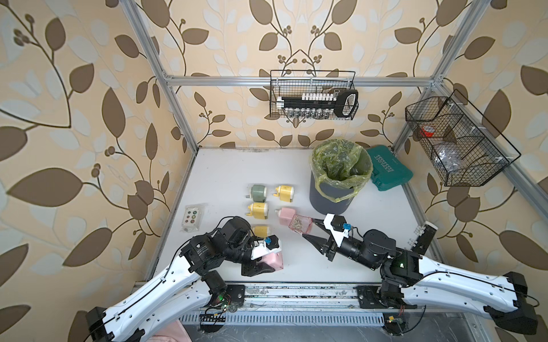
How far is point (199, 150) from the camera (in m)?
1.238
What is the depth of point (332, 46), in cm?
83.3
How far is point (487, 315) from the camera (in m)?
0.496
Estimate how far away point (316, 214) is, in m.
0.965
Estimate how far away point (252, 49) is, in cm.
84.9
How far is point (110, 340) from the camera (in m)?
0.400
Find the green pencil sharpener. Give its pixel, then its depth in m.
(258, 192), 0.963 m
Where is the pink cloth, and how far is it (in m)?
(175, 331), 0.697 m
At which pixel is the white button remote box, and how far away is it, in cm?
(191, 215), 92.9 cm
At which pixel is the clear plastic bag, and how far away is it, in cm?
(449, 155), 74.0 cm
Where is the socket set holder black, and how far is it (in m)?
(310, 106), 0.857 m
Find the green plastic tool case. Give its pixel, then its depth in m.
(389, 171), 1.054 m
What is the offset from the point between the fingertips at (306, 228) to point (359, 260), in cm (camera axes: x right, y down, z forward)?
12.6, 5.9, -8.6
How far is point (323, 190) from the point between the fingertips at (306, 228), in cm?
20.7
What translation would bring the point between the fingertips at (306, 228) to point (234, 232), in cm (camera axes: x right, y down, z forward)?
-19.6, -1.6, -9.2
